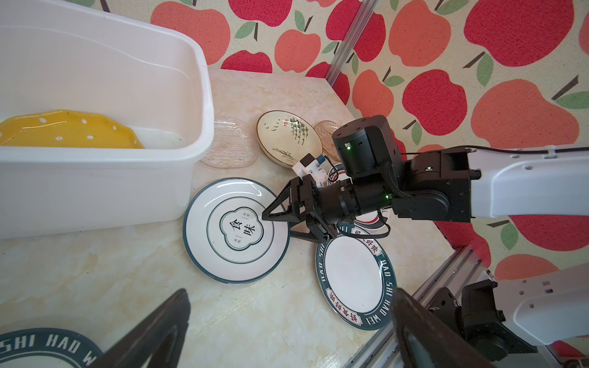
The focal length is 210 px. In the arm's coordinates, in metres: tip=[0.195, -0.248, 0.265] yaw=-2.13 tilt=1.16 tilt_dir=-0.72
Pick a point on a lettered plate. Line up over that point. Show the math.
Lettered plate: at (236, 244)
Going straight down, the gripper lands at: (221, 335)
Error right in the picture ≈ 0.002 m
Error up in the picture ≈ 0.120 m
Picture right, in the arm's axes = (cos(yaw), sin(yaw)) = (cos(-2.13), sin(-2.13)) = (-0.531, -0.848)
Picture up, in the arm's axes = (-sin(yaw), cos(yaw)) = (0.848, -0.531)
Move = error right × picture right + error up × picture up = 0.002 × (-0.531, -0.848) + 0.120 × (0.848, -0.531) = (0.101, -0.065) m
New position = tip + move = (0.195, -0.248) + (0.101, -0.065) = (0.296, -0.313) m
Distance to move = √(0.101² + (-0.065)²) = 0.120 m
Lined up before the move (within 0.02 m)? 0.120 ≥ 0.02, so no
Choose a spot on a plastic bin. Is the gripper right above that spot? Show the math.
Plastic bin: at (89, 60)
Going straight down, the gripper lands at: (221, 335)
Error right in the picture ≈ -0.249 m
Error up in the picture ≈ 0.282 m
Picture right, in the arm's axes = (cos(yaw), sin(yaw)) = (cos(-2.13), sin(-2.13)) = (-0.531, -0.848)
Picture up, in the arm's axes = (-sin(yaw), cos(yaw)) = (0.848, -0.531)
Move = error right × picture right + error up × picture up = -0.249 × (-0.531, -0.848) + 0.282 × (0.848, -0.531) = (0.371, 0.061) m
New position = tip + move = (0.195, -0.248) + (0.371, 0.061) = (0.566, -0.187) m
Distance to move = √(0.371² + 0.061²) = 0.376 m
Lined up (within 0.02 m)? 0.376 ≥ 0.02, so no
